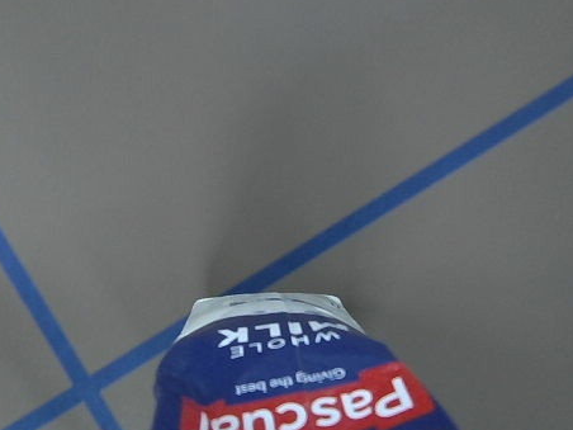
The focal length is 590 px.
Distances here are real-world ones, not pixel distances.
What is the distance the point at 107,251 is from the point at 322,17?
0.559ft

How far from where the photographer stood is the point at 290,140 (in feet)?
1.043

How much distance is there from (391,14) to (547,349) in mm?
198

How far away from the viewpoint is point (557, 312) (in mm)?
327

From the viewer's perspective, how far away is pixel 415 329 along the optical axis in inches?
12.67

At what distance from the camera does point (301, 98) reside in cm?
31.8

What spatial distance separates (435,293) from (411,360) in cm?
3.8

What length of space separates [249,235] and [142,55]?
0.112m

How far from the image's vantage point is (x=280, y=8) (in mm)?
318

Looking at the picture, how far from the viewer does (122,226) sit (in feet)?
1.021

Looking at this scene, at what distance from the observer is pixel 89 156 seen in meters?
0.310

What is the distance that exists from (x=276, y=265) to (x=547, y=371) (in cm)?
15.6

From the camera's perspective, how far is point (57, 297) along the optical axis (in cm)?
30.8

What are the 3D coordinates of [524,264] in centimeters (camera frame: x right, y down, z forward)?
(12.7, 2.7, 32.6)

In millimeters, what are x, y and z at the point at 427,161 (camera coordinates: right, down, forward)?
(75, -28, 323)

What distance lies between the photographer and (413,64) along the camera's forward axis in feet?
1.059

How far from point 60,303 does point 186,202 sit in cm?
8.7

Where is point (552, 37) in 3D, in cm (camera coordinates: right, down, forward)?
(14.1, -9.5, 32.8)
